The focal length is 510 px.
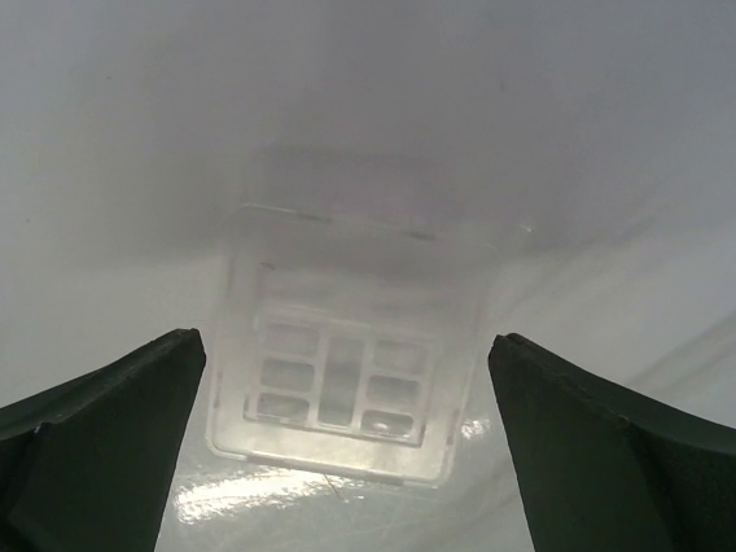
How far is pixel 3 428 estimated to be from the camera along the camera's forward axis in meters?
0.077

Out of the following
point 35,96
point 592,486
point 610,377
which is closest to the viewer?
point 592,486

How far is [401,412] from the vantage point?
0.627 feet

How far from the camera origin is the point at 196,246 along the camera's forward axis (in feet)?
0.579

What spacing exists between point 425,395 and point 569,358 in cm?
5.4

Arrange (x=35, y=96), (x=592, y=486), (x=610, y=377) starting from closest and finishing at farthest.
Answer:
(x=592, y=486) → (x=35, y=96) → (x=610, y=377)

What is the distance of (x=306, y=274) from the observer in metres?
0.179

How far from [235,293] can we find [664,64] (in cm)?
16.1

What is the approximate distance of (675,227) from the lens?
0.579ft

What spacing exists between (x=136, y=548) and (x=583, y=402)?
3.81 inches

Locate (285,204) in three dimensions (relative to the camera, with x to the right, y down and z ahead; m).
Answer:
(-0.028, -0.024, 0.173)

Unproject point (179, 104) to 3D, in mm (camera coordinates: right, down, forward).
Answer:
(-62, -56, 165)

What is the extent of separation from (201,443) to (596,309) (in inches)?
6.12

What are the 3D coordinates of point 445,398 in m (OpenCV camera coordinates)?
(0.029, 0.046, 0.190)

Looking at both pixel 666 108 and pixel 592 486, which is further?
pixel 666 108

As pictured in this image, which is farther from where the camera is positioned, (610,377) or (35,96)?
(610,377)

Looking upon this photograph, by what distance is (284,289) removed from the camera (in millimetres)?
180

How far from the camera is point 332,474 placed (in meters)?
0.197

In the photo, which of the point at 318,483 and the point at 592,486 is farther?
the point at 318,483

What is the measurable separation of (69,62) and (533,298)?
174 mm

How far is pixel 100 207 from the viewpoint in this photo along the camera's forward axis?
17.3 cm

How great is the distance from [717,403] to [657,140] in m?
0.101

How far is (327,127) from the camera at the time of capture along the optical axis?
168mm
